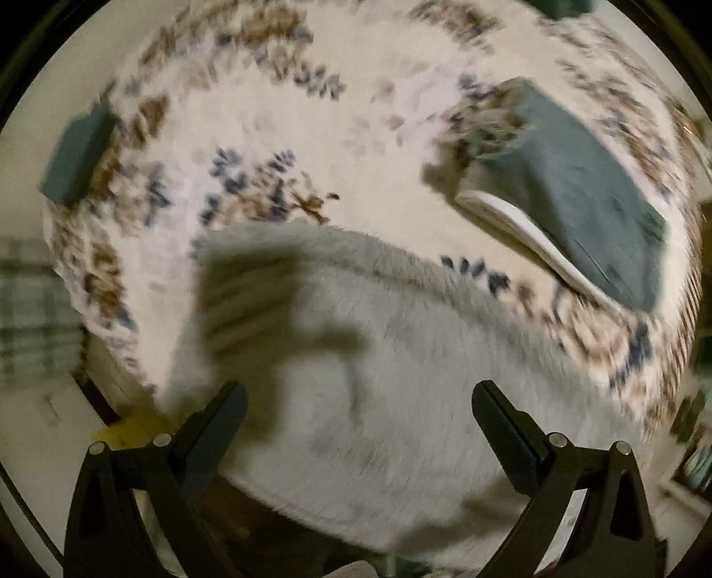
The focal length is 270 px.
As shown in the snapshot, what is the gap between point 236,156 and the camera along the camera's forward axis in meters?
0.330

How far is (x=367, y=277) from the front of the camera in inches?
12.43

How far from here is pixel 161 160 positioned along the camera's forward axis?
342 mm

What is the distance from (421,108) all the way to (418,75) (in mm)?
75

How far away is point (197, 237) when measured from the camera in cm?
34.6

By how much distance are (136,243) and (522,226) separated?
1.993 feet

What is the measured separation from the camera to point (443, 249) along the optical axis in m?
0.312

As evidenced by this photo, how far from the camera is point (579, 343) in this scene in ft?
0.965

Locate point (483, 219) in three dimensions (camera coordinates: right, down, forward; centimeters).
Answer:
(15.7, -10.4, 30.6)

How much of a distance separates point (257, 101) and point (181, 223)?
22.9 centimetres

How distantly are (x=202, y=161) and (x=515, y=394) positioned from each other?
0.562 metres

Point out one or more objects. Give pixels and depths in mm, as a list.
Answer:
- floral bedspread (275,133): 324 mm

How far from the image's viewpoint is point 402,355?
12.25 inches

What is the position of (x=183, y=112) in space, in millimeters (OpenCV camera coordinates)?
(-323, -353, 334)

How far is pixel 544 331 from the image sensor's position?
30.0 cm
